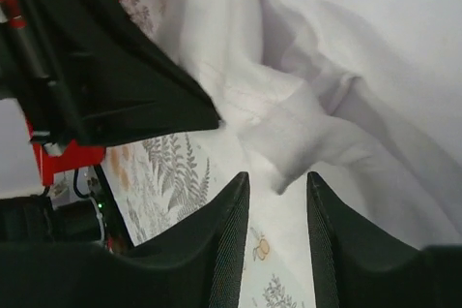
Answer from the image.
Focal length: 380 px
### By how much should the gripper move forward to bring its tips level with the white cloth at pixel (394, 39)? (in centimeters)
4.2 cm.

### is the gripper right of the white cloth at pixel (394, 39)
no

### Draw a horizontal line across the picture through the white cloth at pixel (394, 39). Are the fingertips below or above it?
Below.

